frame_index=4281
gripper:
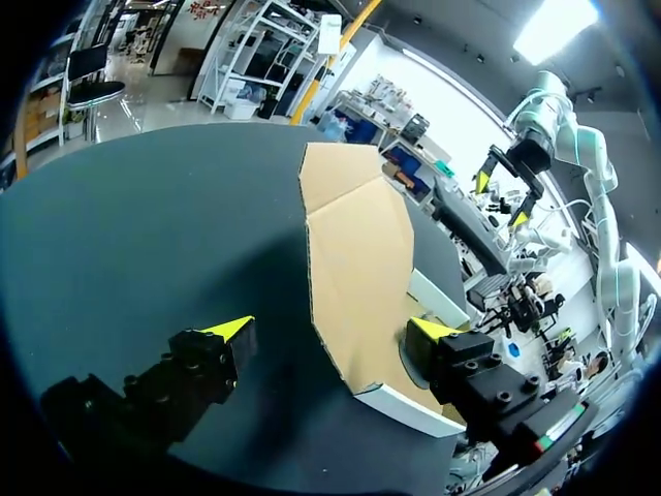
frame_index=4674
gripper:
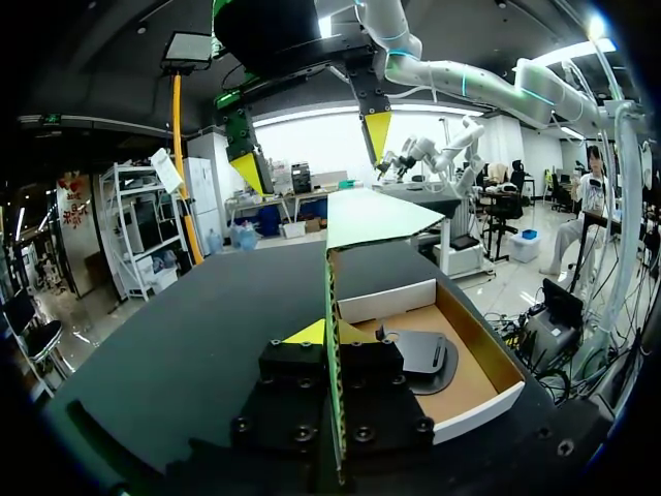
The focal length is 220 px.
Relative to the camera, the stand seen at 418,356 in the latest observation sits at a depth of 0.5 ft.
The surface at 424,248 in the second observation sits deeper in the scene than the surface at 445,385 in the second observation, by 6.1 ft.
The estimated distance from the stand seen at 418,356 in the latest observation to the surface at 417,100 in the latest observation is 18.0 ft.
